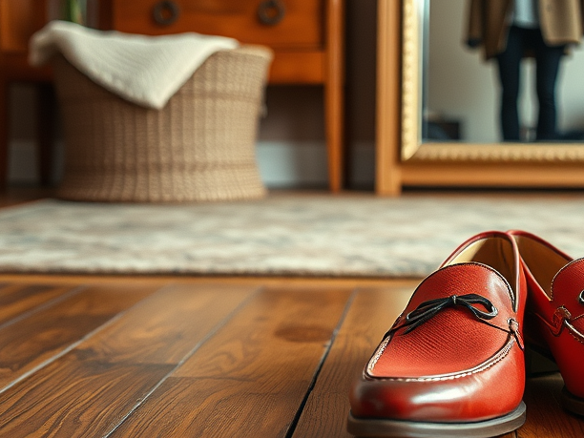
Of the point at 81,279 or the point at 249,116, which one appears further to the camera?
the point at 249,116

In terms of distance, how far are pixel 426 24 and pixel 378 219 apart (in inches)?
52.5

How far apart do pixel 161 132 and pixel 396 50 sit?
100 centimetres

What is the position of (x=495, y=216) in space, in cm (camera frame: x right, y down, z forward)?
(53, -1, 204)

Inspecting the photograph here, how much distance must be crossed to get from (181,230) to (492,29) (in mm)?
1767

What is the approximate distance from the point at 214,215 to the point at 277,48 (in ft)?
3.85

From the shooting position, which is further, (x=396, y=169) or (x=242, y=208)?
(x=396, y=169)

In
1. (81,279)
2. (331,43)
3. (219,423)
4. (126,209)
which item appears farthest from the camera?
(331,43)

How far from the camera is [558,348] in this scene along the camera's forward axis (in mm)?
623

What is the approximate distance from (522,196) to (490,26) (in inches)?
26.8

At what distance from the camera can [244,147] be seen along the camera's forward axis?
272cm

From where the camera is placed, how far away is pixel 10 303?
1.07 metres

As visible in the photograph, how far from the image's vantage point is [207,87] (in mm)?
2511

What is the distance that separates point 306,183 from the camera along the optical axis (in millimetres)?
3535

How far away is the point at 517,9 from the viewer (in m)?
2.96

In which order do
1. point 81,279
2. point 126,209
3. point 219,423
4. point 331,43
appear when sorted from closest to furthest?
point 219,423 < point 81,279 < point 126,209 < point 331,43

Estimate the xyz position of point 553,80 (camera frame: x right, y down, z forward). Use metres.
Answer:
(1.01, -0.53, 2.99)

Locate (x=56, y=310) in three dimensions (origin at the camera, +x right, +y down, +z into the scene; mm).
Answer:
(-295, 115, 1033)

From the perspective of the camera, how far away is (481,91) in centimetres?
305

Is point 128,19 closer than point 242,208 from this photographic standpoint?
No

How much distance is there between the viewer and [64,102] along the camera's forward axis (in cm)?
264

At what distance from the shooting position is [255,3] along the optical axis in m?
3.11

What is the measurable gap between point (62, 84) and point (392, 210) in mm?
1145
